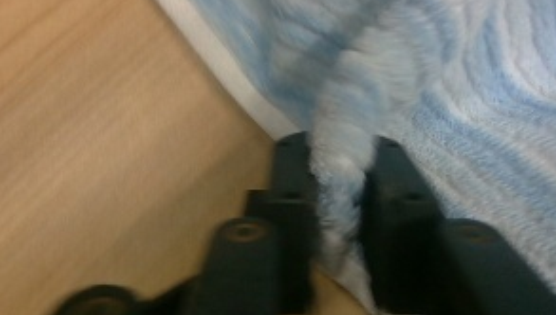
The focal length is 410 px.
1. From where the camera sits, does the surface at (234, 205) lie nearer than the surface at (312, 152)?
nope
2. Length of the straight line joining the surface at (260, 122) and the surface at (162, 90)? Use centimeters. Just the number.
3.0
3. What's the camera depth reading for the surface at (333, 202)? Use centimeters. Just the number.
8.6
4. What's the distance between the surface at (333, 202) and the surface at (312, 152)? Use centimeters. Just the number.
1.2
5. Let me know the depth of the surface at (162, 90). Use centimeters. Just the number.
12.0
